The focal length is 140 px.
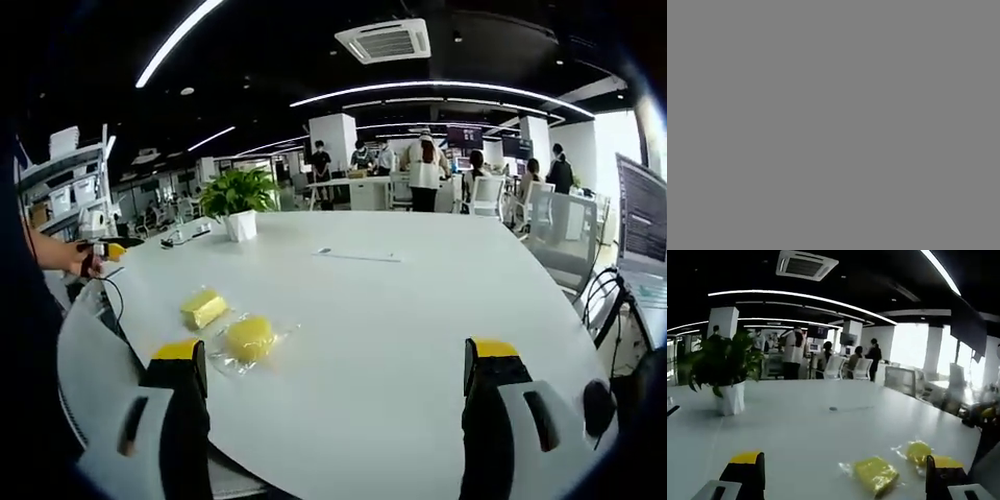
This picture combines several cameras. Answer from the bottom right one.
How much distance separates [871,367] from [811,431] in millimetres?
3353

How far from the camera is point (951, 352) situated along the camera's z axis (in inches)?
130.35

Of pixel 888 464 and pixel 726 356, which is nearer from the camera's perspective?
pixel 888 464

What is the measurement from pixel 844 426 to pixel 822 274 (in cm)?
269.8

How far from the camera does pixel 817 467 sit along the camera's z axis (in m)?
0.295

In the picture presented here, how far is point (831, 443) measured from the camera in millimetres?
403

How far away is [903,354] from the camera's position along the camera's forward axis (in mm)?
4970

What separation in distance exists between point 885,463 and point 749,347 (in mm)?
601

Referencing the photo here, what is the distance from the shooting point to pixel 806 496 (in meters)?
0.207

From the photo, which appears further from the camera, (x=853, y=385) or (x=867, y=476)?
(x=853, y=385)

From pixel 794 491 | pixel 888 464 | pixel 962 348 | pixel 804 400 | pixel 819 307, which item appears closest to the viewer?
pixel 794 491

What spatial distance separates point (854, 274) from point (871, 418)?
10.939ft

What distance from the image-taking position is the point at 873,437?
1.458ft

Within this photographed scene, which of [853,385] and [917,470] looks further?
[853,385]

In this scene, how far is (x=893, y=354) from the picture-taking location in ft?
17.673

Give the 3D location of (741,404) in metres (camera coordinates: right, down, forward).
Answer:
(-0.396, 0.117, 0.518)

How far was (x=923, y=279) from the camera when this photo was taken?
2.136 m

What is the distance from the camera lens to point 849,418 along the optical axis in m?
0.571

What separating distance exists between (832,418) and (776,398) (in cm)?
32.6

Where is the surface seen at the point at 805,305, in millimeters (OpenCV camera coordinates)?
(-1065, -2611, 4875)

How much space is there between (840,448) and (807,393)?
0.486 metres

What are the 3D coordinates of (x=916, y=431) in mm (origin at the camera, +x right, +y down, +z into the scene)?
(342, 229, 489)

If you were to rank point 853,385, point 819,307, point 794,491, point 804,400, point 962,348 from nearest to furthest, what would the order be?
point 794,491
point 804,400
point 853,385
point 962,348
point 819,307
